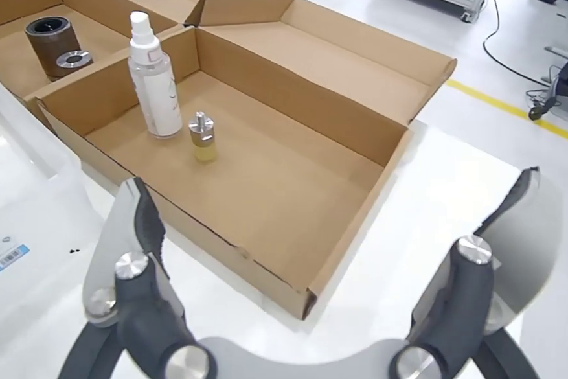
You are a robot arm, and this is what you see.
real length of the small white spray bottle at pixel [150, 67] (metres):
0.136
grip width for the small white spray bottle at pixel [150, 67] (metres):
0.039
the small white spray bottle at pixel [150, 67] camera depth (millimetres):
295
